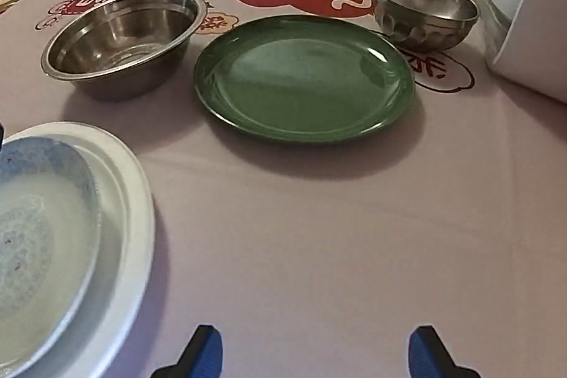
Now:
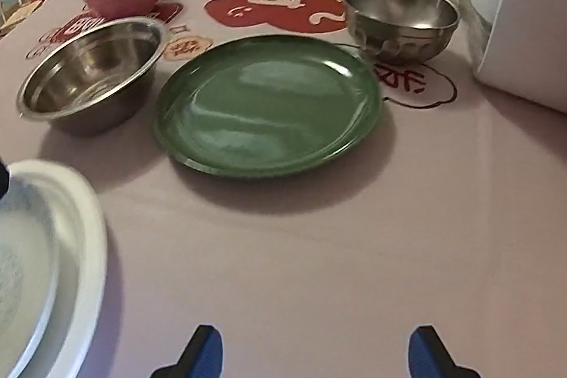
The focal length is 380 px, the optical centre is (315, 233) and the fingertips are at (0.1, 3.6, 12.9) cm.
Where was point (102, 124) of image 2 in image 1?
[133, 89]
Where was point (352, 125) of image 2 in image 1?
[387, 103]
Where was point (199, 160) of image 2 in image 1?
[245, 125]
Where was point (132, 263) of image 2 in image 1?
[178, 228]
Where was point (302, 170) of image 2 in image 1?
[342, 139]
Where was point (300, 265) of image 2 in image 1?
[347, 229]
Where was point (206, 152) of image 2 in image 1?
[250, 119]
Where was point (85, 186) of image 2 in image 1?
[124, 149]
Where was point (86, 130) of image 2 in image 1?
[113, 95]
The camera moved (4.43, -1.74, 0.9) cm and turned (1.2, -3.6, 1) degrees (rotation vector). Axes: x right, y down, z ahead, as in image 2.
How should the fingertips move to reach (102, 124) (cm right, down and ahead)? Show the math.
In image 1: (133, 89)
Lens distortion: too large to triangulate
Depth ≈ 26.7 cm
Right of the camera ≈ -17.5 cm
Down from the camera ≈ -8.9 cm
From the fingertips = (right, down, depth) - fingertips = (-17.5, -8.9, 26.7) - (0.1, 3.6, 12.9) = (-17.6, -12.5, 13.8) cm
If I closed now, would that point be between the fingertips? no
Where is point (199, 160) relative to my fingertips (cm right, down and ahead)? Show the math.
In image 1: (245, 125)
Lens distortion: small
With the camera's turn undone = (245, 125) rotated by (-1.2, 3.6, -1) degrees = (268, 136)
Parallax in x = 268 - 199 = 69 px
Pixels from centre = 268 - 315 = -47 px
Depth = (focal length * move right - pixels from centre * move ahead) / parallax = (380 * 4.43 - (-47) * 0.9) / 69 = (1683.4 - (-42.3)) / 69 = 1725.7 / 69 = 25.0 cm
Right of the camera ≈ -8.0 cm
Down from the camera ≈ -5.0 cm
From the fingertips = (right, down, depth) - fingertips = (-8.0, -5.0, 25.0) - (0.1, 3.6, 12.9) = (-8.1, -8.6, 12.1) cm
If I closed now, would that point be between the fingertips? no
